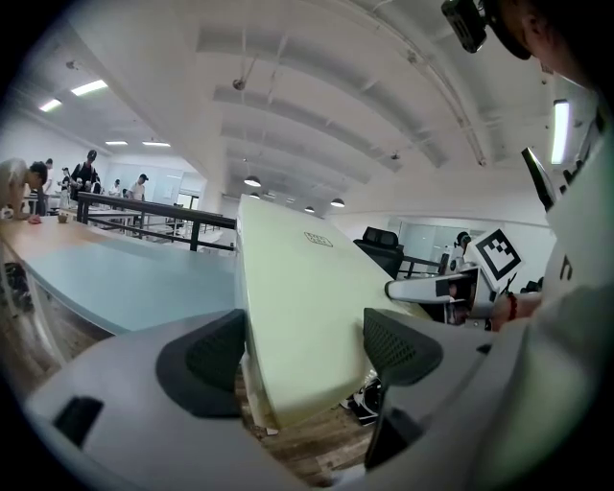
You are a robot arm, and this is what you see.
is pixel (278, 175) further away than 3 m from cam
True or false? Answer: true
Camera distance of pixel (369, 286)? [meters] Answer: 0.141 m
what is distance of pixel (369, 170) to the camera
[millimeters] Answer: 4264 mm
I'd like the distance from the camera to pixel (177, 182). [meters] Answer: 3.735 m
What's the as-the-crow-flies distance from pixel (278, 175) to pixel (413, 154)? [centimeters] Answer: 459.2 cm
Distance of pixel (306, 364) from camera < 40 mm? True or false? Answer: false
